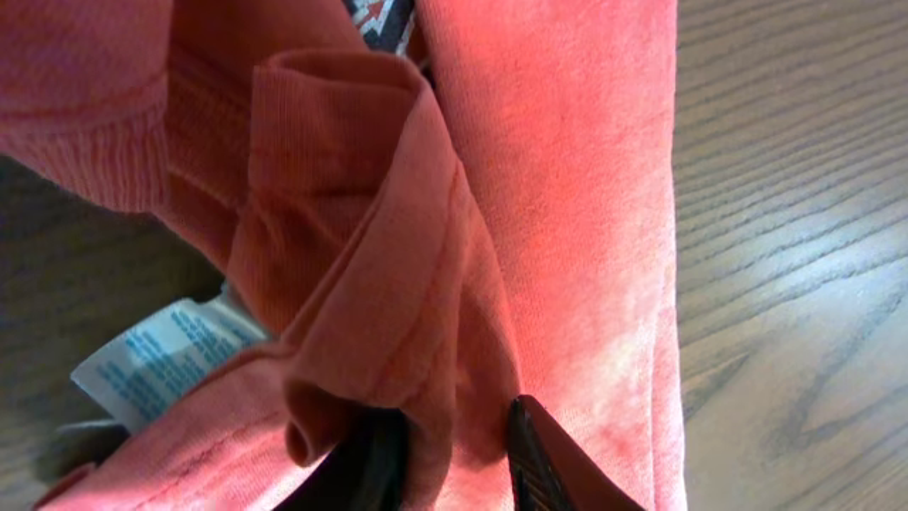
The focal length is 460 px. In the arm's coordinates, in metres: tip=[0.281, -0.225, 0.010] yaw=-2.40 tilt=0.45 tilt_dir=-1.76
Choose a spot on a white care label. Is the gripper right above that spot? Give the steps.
White care label: pixel (156, 354)
Where the gripper would land: (453, 419)
Error right in the image ≈ -0.055 m
Error up in the image ≈ 0.014 m
Image right, in the arm's axes = (cos(yaw), sin(yaw)) = (cos(-2.40), sin(-2.40)) = (-0.737, -0.675)
Image up, in the arm's axes = (-sin(yaw), cos(yaw)) = (0.675, -0.737)
Move = error right * image right + error up * image up = -0.055 * (-0.737, -0.675) + 0.014 * (0.675, -0.737) = (0.050, 0.027) m
New position = tip + move = (0.281, -0.225) + (0.050, 0.027) = (0.331, -0.198) m
Length of the move = sqrt(0.050^2 + 0.027^2) = 0.057 m
Lined up (within 0.02 m)? 0.057 >= 0.02, so no
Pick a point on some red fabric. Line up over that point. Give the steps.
Red fabric: pixel (383, 284)
Where the gripper would land: (453, 419)
Error right in the image ≈ -0.016 m
Error up in the image ≈ 0.032 m
Image right, in the arm's axes = (cos(yaw), sin(yaw)) = (cos(-2.40), sin(-2.40)) = (-0.737, -0.675)
Image up, in the arm's axes = (-sin(yaw), cos(yaw)) = (0.675, -0.737)
Move = error right * image right + error up * image up = -0.016 * (-0.737, -0.675) + 0.032 * (0.675, -0.737) = (0.033, -0.013) m
New position = tip + move = (0.281, -0.225) + (0.033, -0.013) = (0.314, -0.238) m
Length of the move = sqrt(0.033^2 + (-0.013)^2) = 0.035 m
Already lined up (within 0.02 m)? 0.035 >= 0.02, so no
